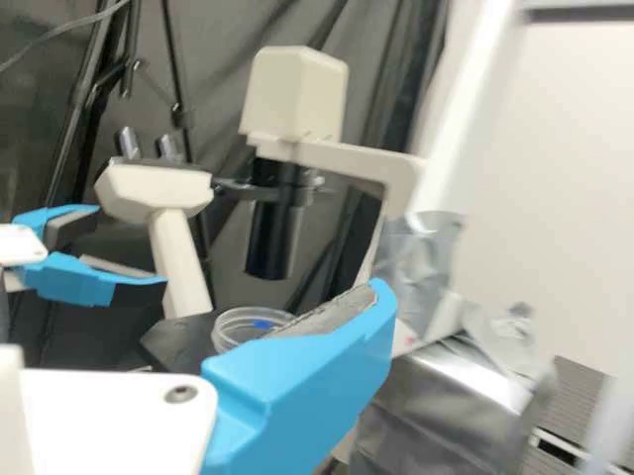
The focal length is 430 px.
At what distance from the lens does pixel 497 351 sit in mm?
290

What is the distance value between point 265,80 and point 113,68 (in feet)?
1.37

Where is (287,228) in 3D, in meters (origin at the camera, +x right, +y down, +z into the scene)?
(-0.030, -0.008, 0.381)

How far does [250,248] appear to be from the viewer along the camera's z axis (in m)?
0.39

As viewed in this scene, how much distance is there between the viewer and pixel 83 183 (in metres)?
0.81

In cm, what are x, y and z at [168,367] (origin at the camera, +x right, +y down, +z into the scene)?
(-12.8, 11.0, 36.7)

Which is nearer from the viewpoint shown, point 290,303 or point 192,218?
point 192,218

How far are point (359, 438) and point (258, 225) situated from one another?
190 mm

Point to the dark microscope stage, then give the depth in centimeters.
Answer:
[178, 338], 41.6 centimeters

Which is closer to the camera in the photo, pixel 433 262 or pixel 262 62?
pixel 433 262

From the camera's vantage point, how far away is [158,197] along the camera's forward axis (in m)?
0.52

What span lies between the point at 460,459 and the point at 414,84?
96.3 cm

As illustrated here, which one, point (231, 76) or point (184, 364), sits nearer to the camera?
point (184, 364)

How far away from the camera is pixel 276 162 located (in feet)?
1.19

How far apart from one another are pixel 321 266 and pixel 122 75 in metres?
0.71

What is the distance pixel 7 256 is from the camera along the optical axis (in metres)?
0.36

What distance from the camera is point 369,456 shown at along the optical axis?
28.5 centimetres

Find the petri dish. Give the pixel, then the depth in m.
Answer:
[234, 327], 0.447 m

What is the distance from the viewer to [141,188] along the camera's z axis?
508 millimetres
